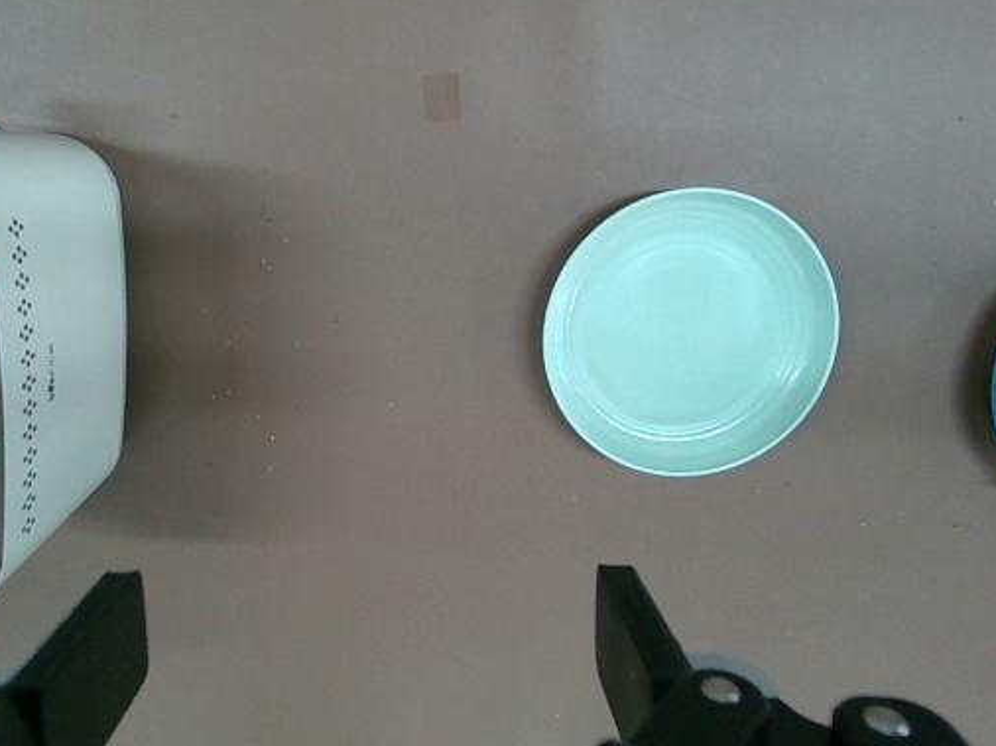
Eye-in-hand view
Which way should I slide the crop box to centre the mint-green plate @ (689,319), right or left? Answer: right
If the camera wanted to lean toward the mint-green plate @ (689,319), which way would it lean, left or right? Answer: right
